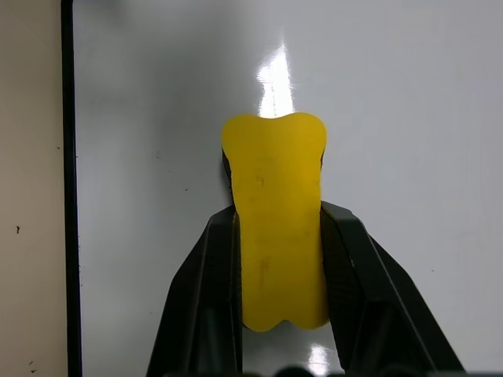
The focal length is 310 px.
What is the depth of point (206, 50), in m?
0.130
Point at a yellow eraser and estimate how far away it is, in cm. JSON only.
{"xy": [275, 228], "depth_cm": 8.7}
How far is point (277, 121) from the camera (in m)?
0.097
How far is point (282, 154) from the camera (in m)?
0.094
